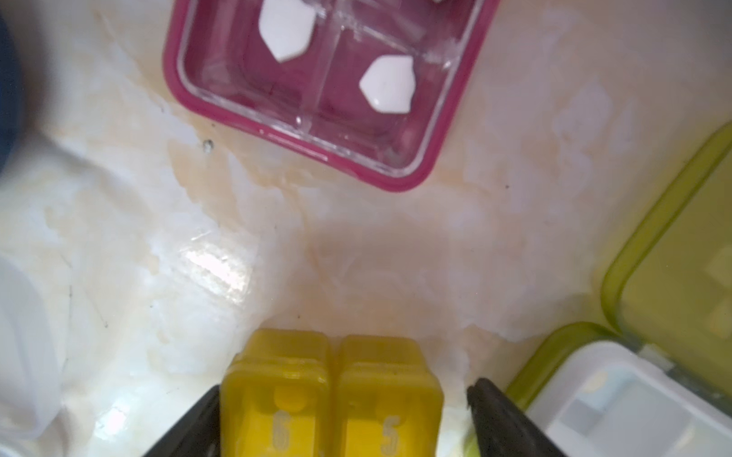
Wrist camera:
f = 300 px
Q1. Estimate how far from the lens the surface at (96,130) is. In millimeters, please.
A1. ~84 millimeters.

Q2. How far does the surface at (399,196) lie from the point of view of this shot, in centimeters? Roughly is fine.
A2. ~9 centimeters.

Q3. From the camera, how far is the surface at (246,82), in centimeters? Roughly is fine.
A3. ~8 centimeters.

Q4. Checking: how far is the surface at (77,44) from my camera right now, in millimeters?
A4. ~80 millimeters.

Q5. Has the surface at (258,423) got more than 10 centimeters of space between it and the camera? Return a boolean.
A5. False

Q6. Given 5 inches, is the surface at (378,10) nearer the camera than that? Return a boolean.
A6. True

